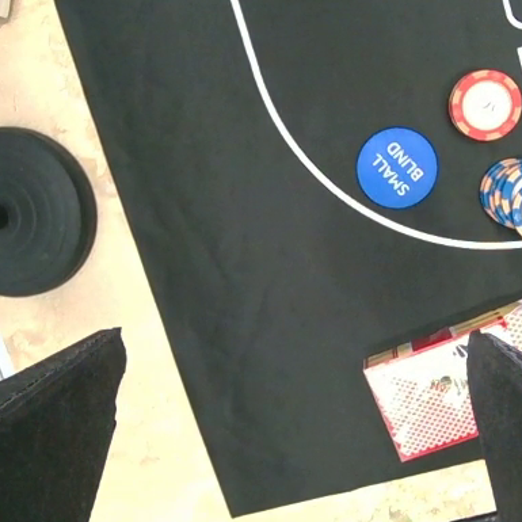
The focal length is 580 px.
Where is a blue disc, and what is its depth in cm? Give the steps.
Position in the image: (399, 156)
Endpoints: (357, 168), (437, 168)
Size in pixels = 437 - 357 = 80 px
Actual size ≈ 4.8 cm
Distance from the camera = focal length * actual size / size in pixels = 580 * 4.8 / 80 = 34.8 cm
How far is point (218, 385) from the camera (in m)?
0.390
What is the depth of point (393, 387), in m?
0.357
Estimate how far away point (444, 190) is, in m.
0.358
